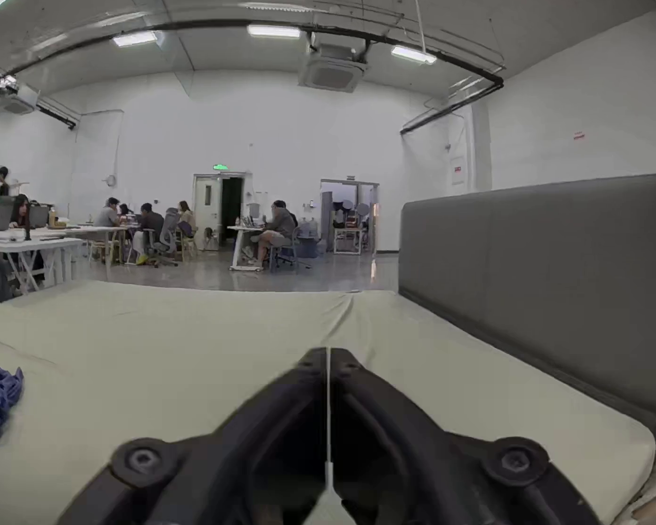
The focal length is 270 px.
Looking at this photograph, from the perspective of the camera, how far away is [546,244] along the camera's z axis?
565mm

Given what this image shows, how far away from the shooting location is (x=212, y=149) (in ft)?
20.895

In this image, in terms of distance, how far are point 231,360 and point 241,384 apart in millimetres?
122

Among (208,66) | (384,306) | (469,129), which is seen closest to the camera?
(384,306)

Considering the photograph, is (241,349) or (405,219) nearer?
(241,349)

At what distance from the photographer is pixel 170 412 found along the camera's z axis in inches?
16.85

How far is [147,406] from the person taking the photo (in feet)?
1.391

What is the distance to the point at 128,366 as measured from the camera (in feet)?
1.774

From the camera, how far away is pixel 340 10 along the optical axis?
364.0 centimetres

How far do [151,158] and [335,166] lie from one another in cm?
527.9

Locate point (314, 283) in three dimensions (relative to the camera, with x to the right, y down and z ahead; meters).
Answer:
(-0.198, 0.320, 3.963)

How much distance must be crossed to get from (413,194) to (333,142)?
291.8 cm

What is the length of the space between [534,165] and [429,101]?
3.987 metres

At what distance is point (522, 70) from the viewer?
4.664 m

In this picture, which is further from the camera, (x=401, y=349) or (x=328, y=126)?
(x=328, y=126)

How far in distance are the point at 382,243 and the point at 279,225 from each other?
4238mm

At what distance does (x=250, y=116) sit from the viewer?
6431 millimetres

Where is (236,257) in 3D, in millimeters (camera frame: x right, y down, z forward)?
(-1567, -65, 4419)

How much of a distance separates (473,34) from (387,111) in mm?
3634

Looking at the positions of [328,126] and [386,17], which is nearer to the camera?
[386,17]

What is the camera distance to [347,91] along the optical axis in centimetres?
411.6

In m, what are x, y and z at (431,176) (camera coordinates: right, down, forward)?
(3.304, -2.690, 7.788)

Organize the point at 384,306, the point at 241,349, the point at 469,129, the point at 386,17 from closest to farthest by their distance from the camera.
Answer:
the point at 241,349 → the point at 384,306 → the point at 386,17 → the point at 469,129
